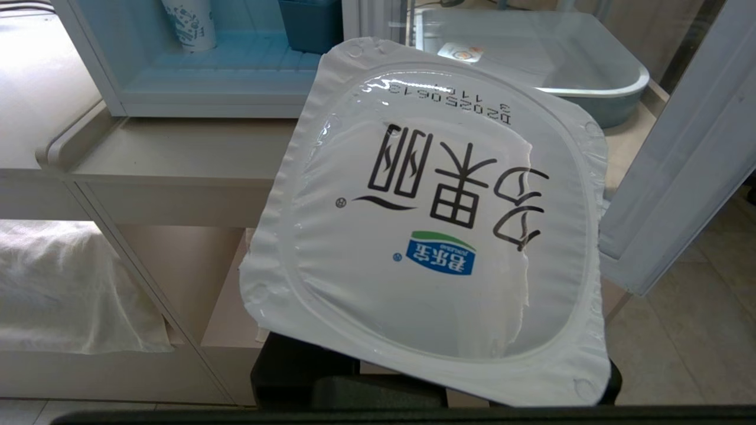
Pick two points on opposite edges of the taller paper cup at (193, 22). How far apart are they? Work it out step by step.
Actual size ≈ 5.8 cm
Endpoints: (174, 27), (212, 19)
Size in pixels = √((212 − 174)² + (27 − 19)²) = 39 px
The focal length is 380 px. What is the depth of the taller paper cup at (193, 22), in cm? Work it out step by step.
Distance = focal length × actual size ÷ size in pixels = 380 × 5.8 ÷ 39 = 56.5 cm
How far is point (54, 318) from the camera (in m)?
0.850
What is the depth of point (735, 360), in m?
1.254
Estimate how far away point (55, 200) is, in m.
0.525
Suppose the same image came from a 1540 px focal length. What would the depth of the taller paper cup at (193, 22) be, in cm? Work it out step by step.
Distance = focal length × actual size ÷ size in pixels = 1540 × 5.8 ÷ 39 = 229.0 cm
